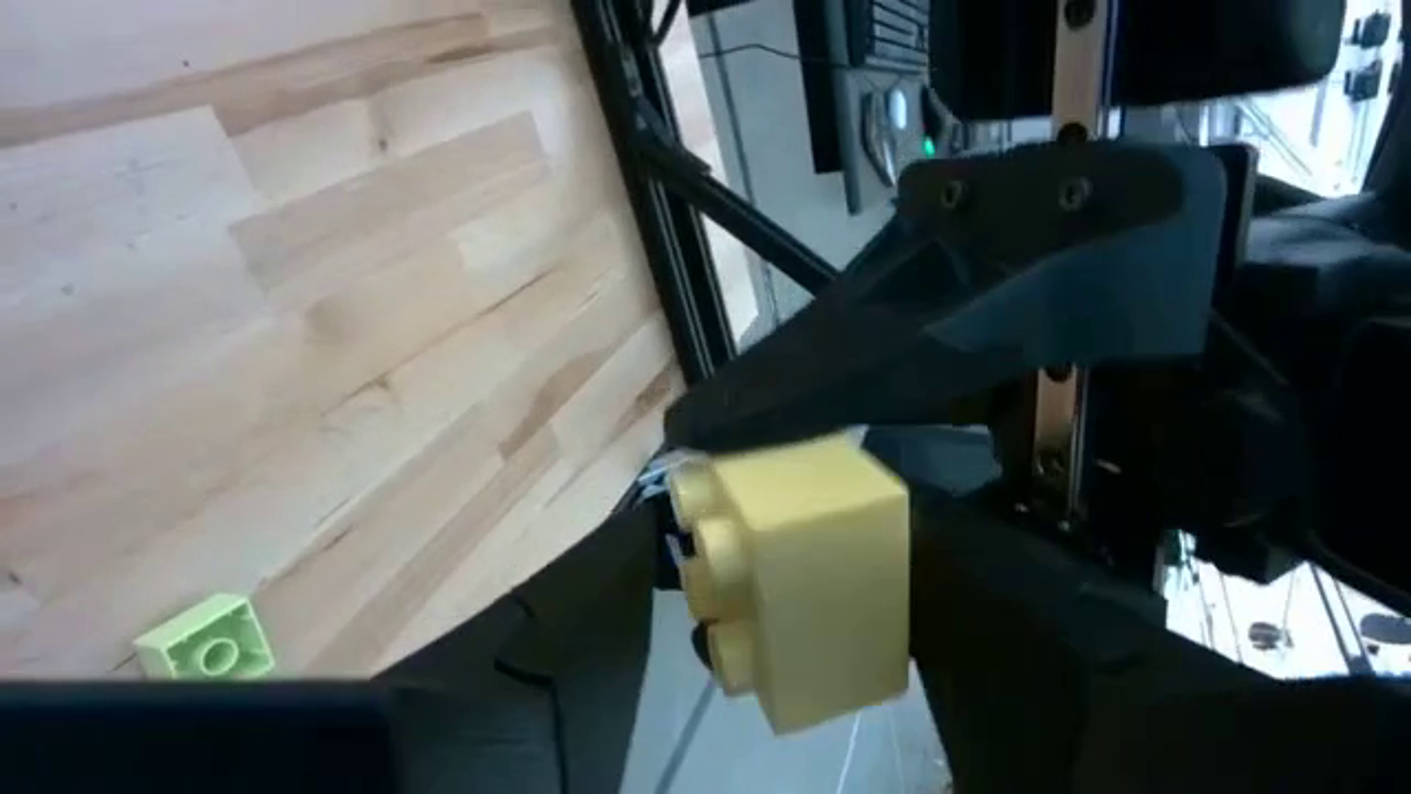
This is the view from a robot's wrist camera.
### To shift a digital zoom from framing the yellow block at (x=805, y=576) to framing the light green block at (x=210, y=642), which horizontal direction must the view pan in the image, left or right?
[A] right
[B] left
B

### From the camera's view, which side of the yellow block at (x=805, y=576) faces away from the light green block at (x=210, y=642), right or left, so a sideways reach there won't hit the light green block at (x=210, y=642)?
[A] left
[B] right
B

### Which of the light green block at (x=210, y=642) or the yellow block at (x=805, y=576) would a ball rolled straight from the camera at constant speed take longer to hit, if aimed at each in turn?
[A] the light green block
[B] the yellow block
A

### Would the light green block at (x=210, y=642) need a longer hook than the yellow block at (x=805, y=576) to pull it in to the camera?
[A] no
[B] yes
B

